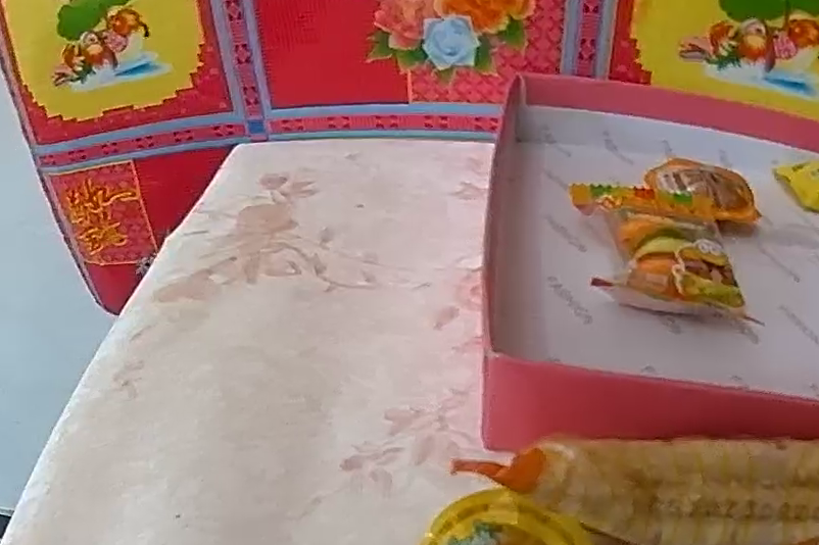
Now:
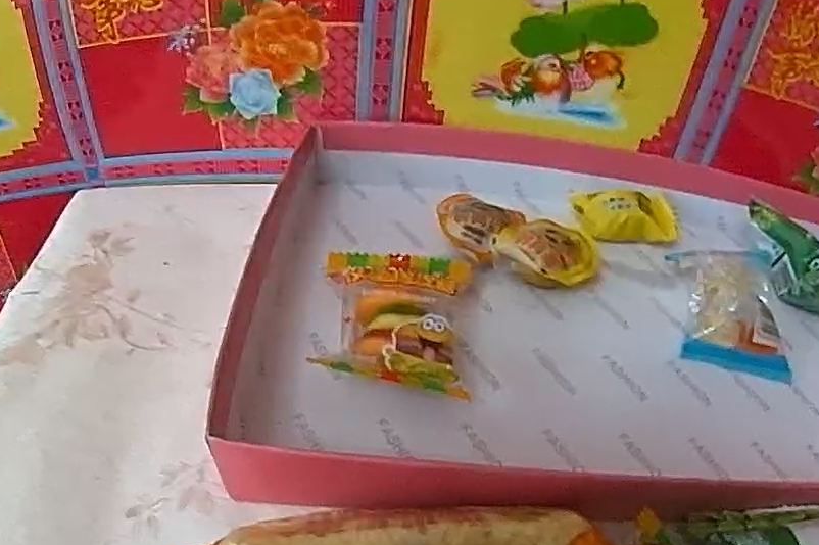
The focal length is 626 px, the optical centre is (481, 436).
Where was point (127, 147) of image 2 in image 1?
[298, 97]
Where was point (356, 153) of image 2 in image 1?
[561, 110]
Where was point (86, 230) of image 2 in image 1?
[256, 174]
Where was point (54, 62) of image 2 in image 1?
[221, 0]
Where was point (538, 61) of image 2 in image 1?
[745, 26]
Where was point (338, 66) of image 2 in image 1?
[544, 17]
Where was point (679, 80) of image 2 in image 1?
out of view
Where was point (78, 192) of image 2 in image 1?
[237, 146]
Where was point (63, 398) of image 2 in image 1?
[248, 336]
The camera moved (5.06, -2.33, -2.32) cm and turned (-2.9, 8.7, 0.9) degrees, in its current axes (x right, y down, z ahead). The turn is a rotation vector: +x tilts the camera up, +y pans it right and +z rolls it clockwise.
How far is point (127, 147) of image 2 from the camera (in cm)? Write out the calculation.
Same point in image 1: (298, 97)
Lens distortion: too large to triangulate
Depth ≈ 24.1 cm
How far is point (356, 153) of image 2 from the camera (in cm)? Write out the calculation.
Same point in image 1: (561, 110)
Lens distortion: too large to triangulate
Depth ≈ 25.5 cm
